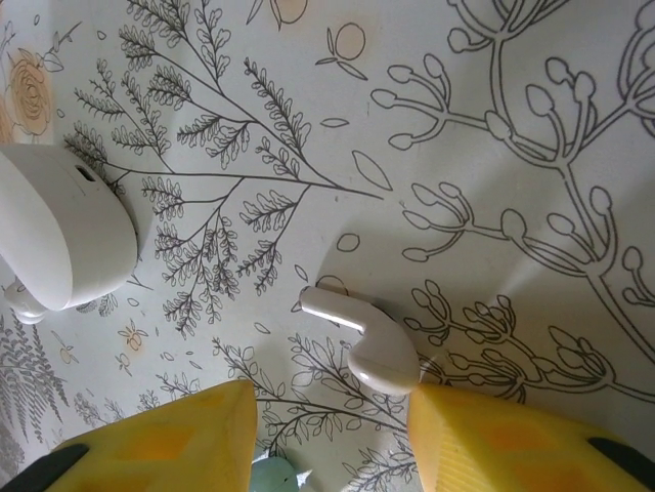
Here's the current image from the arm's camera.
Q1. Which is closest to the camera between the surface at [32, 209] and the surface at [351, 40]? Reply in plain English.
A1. Pretty sure it's the surface at [351, 40].

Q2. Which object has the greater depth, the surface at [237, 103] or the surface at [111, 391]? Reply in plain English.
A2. the surface at [111, 391]

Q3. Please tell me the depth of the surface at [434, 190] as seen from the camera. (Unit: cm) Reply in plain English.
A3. Depth: 7.8 centimeters.

